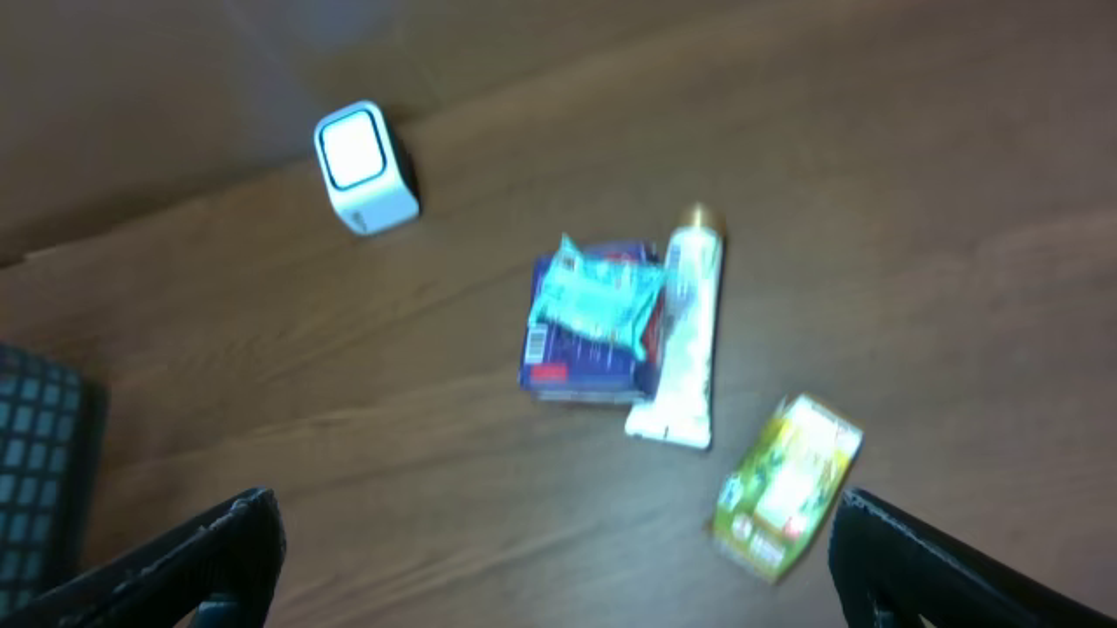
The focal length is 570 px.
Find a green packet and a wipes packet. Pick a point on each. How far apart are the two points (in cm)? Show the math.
Green packet: at (786, 480), depth ≈ 41.9 cm
Wipes packet: at (599, 293), depth ≈ 47.6 cm
Difference in the image plane ≈ 19.5 cm
Depth difference = 47.6 - 41.9 = 5.7 cm
Total distance = sqrt(difference in the image plane^2 + depth difference^2) = sqrt(19.5^2 + 5.7^2) = 20.3 cm
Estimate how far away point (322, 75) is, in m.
0.685
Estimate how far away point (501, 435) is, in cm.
54.4
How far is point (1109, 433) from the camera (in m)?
0.407
